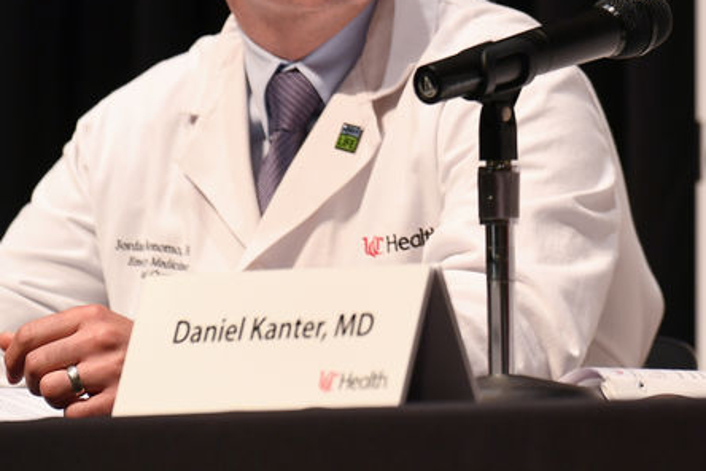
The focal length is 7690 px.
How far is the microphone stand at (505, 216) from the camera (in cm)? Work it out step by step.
Edges: (489, 98), (568, 400)
Actual span ~ 19.0 cm
Span in pixels = sqrt((568 - 489)**2 + (400 - 98)**2) = 312 px
Depth = focal length * actual span / span in pixels = 7690 * 19.0 / 312 = 468.3 cm
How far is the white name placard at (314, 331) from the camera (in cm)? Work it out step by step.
Edges: (127, 347), (460, 333)
Actual span ~ 19.8 cm
Span in pixels = sqrt((460 - 127)**2 + (347 - 333)**2) = 333 px
Depth = focal length * actual span / span in pixels = 7690 * 19.8 / 333 = 457.2 cm
